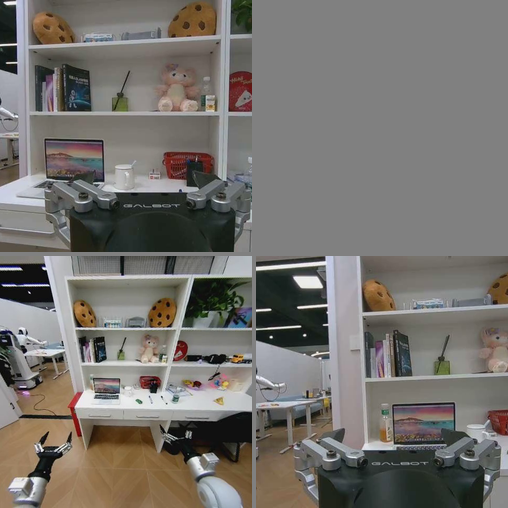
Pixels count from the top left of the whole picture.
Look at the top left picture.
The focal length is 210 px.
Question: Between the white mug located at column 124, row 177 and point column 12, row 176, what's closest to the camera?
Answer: white mug located at column 124, row 177

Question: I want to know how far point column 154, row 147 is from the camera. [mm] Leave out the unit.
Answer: 1228

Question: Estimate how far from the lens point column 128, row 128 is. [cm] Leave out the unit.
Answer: 125.5

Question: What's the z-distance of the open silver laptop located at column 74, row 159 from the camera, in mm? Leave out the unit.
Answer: 985

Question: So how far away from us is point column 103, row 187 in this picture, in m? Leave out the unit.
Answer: 0.937

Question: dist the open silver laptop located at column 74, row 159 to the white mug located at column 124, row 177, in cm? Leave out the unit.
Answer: 26.0

